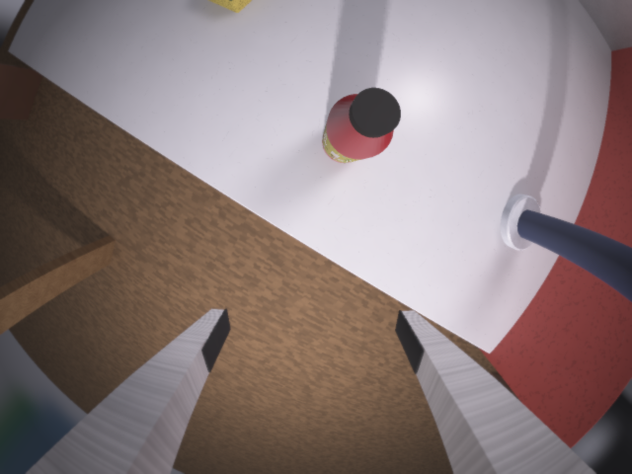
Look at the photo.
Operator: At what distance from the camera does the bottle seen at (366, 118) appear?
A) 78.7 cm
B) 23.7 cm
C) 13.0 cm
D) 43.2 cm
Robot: C
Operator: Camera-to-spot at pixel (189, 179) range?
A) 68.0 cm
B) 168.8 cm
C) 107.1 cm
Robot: C
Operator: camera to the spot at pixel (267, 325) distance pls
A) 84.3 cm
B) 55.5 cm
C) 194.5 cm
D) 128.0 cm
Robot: D
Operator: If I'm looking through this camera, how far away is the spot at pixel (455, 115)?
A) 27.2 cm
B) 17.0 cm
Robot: A
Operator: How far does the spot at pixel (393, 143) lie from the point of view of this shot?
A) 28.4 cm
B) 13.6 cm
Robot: A
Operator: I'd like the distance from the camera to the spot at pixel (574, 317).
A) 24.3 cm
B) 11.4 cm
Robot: A
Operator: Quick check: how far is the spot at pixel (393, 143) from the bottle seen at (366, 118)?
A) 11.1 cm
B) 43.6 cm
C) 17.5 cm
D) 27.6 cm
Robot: C
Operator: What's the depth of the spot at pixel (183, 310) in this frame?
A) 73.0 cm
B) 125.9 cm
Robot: B
